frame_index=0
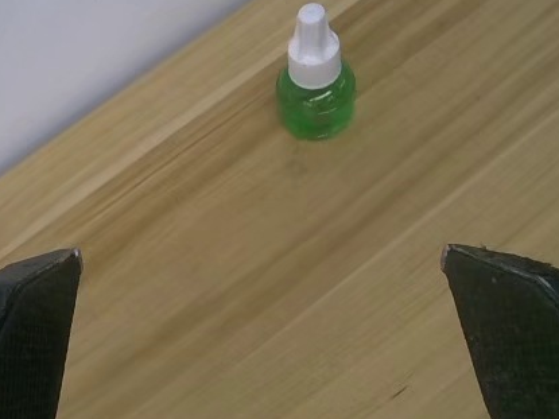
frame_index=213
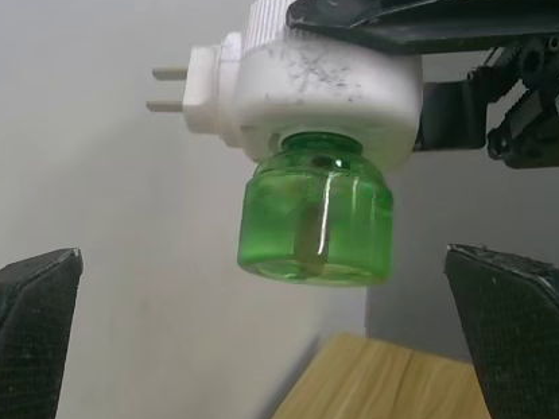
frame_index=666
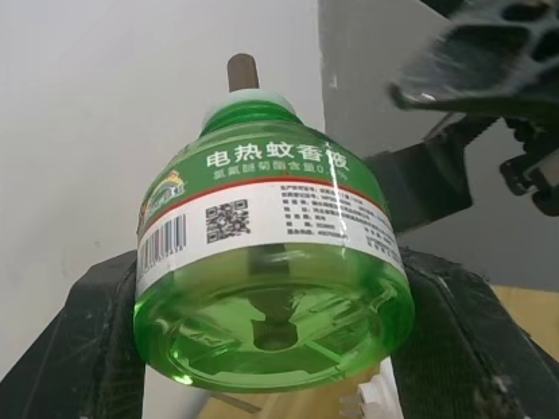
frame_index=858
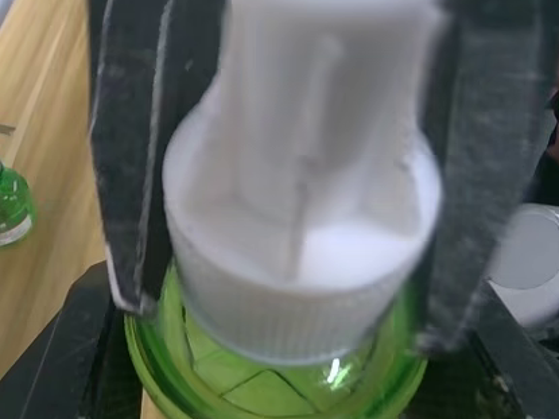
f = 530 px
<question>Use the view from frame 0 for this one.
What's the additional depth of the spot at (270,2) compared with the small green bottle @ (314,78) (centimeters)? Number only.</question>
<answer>11.3</answer>
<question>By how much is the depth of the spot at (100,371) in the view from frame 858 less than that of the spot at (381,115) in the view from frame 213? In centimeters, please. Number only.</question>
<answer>6.5</answer>
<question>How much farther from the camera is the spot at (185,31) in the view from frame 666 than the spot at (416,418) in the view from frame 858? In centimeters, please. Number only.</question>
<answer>32.2</answer>
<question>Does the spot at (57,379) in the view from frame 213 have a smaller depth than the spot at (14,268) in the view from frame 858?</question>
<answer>yes</answer>
